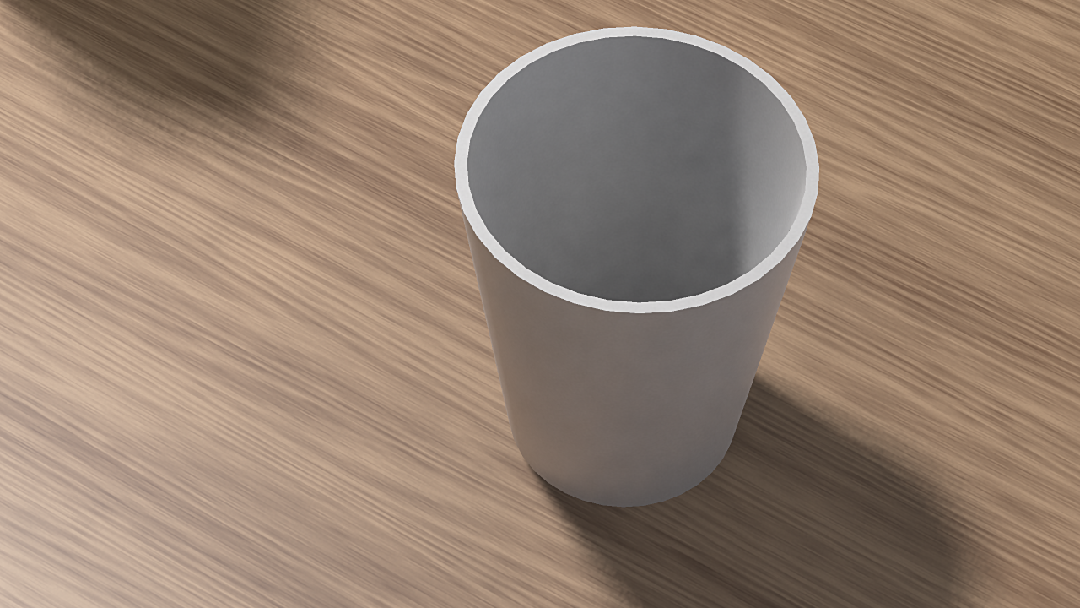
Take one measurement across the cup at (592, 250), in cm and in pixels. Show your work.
Actual size ≈ 8.1 cm
Edge pixels: (460, 204), (775, 316)
Size in pixels = √((775 - 460)² + (316 - 204)²) = 334 px
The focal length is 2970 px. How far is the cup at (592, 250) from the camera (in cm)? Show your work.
Distance from the camera = focal length × actual size / size in pixels = 2970 × 8.1 / 334 = 72.0 cm
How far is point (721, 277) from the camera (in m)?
0.765
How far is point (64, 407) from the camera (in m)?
0.781
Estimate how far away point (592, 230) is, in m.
0.769
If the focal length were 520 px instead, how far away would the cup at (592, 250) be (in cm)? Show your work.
Distance from the camera = focal length × actual size / size in pixels = 520 × 8.1 / 334 = 12.6 cm
